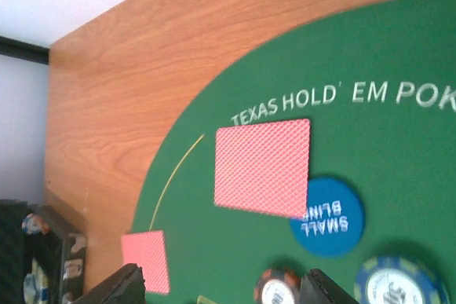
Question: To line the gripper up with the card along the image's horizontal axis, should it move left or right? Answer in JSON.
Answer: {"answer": "right"}

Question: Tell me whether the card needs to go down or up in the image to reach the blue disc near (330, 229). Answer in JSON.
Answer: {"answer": "down"}

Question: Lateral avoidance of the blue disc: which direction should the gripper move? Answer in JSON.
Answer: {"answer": "left"}

